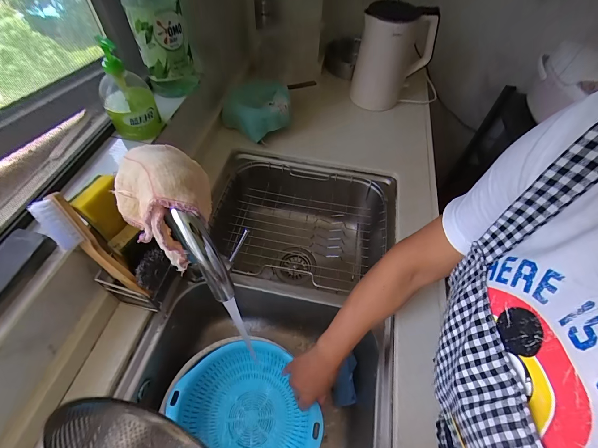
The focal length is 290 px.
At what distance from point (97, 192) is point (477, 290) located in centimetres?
47.4

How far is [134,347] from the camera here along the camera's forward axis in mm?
485

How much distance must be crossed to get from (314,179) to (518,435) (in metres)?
0.627

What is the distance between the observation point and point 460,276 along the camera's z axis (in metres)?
0.303

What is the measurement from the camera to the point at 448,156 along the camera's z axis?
1.310 metres

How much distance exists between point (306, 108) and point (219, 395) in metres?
0.856

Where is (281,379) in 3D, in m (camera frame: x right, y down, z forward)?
(-0.037, 0.325, 0.613)

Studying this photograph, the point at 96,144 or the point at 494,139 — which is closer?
the point at 96,144

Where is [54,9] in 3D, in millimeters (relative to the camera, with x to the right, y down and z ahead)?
(-457, -401, 549)

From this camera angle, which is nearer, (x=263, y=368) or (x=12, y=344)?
(x=12, y=344)

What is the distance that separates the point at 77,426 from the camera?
34.1 centimetres

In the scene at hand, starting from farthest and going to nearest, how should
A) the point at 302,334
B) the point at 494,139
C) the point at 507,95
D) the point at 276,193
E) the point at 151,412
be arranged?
the point at 494,139 → the point at 507,95 → the point at 276,193 → the point at 302,334 → the point at 151,412

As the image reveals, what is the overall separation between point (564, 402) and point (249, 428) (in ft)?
1.790

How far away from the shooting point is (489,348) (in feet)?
0.790

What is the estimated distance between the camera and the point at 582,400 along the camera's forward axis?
0.181 m

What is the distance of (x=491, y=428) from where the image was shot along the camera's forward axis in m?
0.222

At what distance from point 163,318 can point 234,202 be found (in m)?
0.319

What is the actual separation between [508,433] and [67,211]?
0.519 m

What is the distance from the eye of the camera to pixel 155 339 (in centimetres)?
51.4

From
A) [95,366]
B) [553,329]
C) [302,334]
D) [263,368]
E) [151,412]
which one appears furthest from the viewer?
[302,334]

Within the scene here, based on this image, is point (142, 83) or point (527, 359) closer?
point (527, 359)

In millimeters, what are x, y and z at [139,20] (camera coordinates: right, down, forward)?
(-280, -357, 516)

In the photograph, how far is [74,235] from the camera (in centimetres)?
40.1
